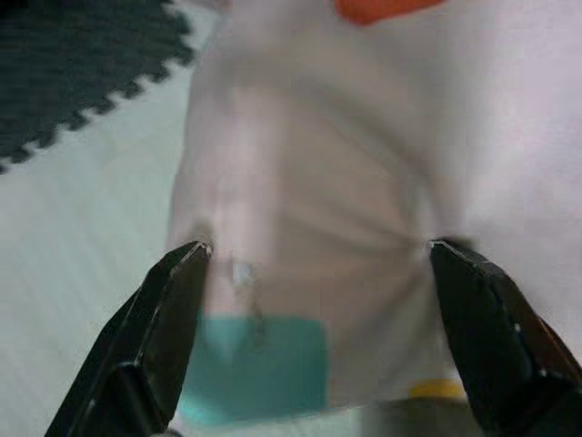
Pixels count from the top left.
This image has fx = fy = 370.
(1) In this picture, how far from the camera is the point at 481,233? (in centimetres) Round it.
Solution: 10 centimetres
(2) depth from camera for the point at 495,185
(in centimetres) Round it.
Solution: 10 centimetres
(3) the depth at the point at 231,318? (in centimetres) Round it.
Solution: 10 centimetres
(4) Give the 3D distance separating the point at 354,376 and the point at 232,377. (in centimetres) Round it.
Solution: 3 centimetres
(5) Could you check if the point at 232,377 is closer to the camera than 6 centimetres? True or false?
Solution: false
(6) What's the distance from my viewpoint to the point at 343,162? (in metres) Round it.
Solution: 0.11 metres
